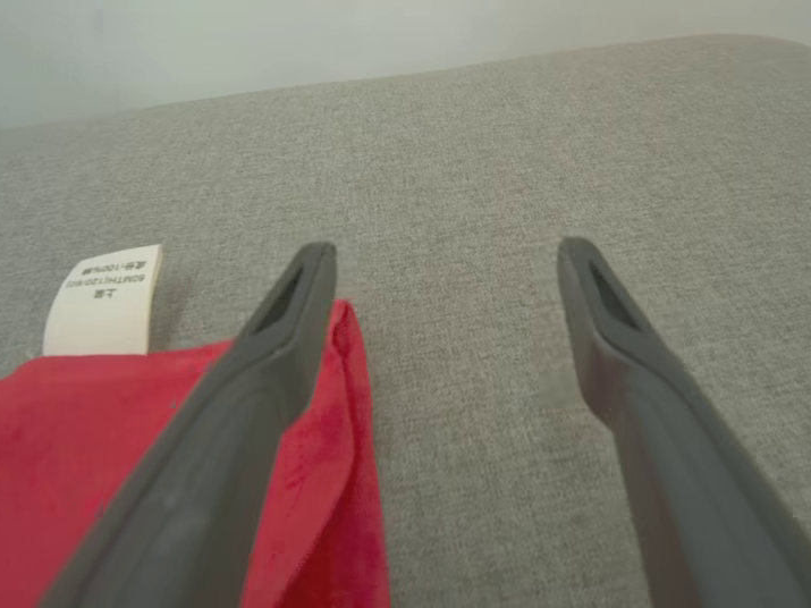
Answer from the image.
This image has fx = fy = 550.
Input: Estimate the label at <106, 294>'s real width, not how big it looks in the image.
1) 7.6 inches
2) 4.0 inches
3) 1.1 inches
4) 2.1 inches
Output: 3
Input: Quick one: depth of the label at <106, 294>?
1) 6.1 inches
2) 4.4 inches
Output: 1
